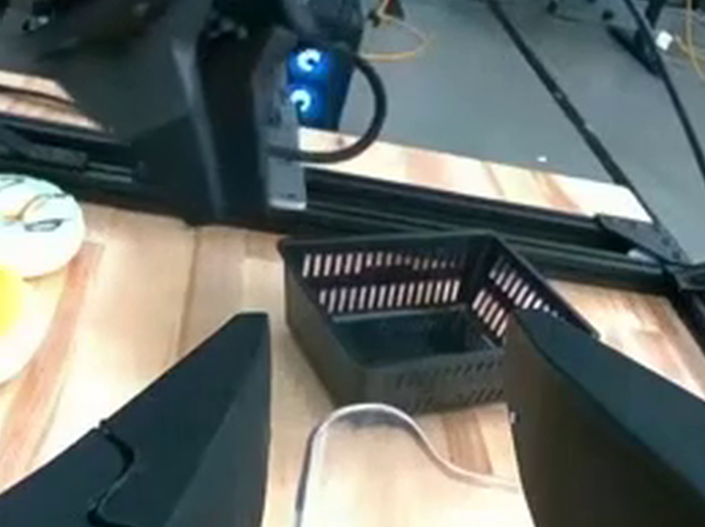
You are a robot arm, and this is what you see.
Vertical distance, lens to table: 12.2 inches
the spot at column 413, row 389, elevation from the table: 0.9 inches
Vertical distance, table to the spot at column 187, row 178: 6.9 inches
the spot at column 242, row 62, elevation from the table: 7.6 inches
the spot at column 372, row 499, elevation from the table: 0.0 inches
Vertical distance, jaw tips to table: 9.7 inches
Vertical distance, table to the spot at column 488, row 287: 0.8 inches
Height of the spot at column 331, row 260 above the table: 1.4 inches
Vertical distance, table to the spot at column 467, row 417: 0.0 inches
